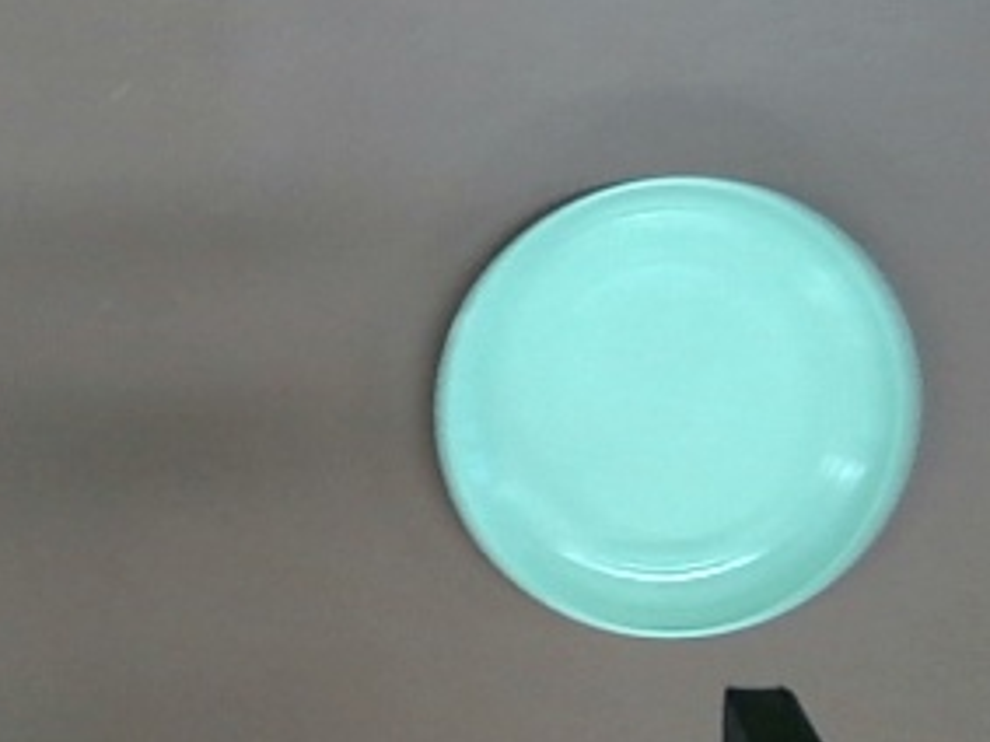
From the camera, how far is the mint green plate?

58.3 centimetres

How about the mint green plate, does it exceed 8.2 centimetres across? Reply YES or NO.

YES

